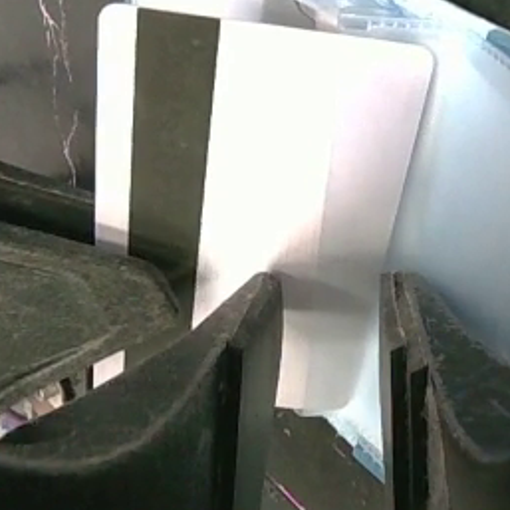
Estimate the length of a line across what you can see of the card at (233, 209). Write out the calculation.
True span ≈ 5.3 cm
Endpoints: (96, 191), (391, 231)
Span in pixels = √((391 − 96)² + (231 − 191)²) = 298 px
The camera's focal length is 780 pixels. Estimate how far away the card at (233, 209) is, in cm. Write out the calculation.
Depth = focal length × true span / span in pixels = 780 × 5.3 / 298 = 13.9 cm
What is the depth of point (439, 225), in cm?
13.6
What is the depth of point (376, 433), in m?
0.166
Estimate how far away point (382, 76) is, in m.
0.130
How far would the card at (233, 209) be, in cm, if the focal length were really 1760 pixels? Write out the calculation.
Depth = focal length × true span / span in pixels = 1760 × 5.3 / 298 = 31.3 cm
